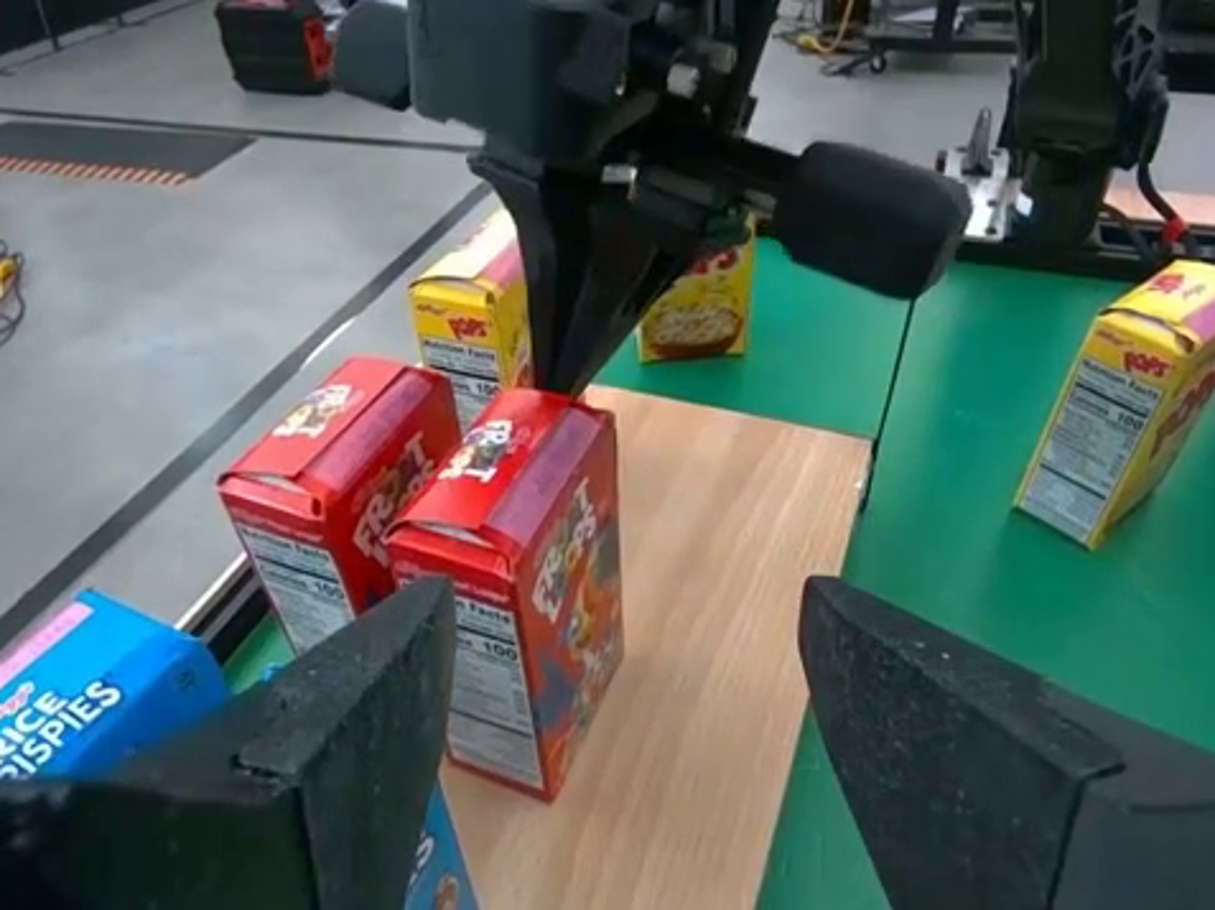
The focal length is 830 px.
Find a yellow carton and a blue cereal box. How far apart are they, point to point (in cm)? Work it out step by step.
Yellow carton: at (1162, 345), depth ≈ 34.2 cm
Blue cereal box: at (108, 679), depth ≈ 18.9 cm
Difference in the image plane ≈ 37.1 cm
Depth difference = 34.2 - 18.9 = 15.3 cm
Straight-line distance = sqrt(difference in the image plane^2 + depth difference^2) = sqrt(37.1^2 + 15.3^2) = 40.1 cm
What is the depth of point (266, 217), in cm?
294.8
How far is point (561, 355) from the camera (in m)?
0.26
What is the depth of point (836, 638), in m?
0.09
